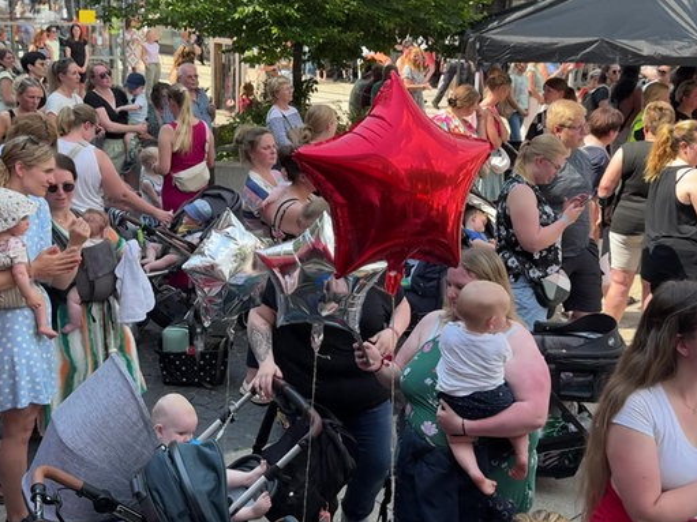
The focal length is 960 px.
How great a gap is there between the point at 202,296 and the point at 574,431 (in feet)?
6.97

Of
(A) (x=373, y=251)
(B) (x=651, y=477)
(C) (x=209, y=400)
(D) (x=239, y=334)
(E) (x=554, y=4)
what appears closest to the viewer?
(B) (x=651, y=477)

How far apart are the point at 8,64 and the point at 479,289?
8505 mm

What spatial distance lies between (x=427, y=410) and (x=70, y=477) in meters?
1.37

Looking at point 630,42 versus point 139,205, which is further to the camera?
point 630,42

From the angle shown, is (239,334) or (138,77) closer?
(239,334)

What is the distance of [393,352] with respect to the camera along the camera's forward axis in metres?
4.16

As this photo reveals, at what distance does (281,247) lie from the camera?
4.15 meters

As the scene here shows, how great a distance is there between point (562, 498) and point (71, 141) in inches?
153

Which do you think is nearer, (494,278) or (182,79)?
(494,278)

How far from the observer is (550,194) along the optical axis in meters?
5.72

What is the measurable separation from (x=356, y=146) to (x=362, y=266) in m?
0.49

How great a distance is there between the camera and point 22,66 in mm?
11631

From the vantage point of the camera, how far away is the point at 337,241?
367 centimetres

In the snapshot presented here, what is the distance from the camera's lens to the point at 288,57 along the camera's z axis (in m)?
11.3

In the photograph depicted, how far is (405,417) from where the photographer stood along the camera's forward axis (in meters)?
3.90

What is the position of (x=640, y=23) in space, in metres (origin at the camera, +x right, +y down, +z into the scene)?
(2.66, -2.17, 8.83)

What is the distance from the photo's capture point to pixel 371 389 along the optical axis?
4227 millimetres

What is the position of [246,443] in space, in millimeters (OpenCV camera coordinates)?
(-602, 1075, 5638)

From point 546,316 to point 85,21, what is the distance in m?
14.4

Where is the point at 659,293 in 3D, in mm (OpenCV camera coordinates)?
(1013, 107, 3154)

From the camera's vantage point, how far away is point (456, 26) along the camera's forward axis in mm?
10878

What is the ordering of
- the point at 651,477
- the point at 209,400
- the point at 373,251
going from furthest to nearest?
1. the point at 209,400
2. the point at 373,251
3. the point at 651,477
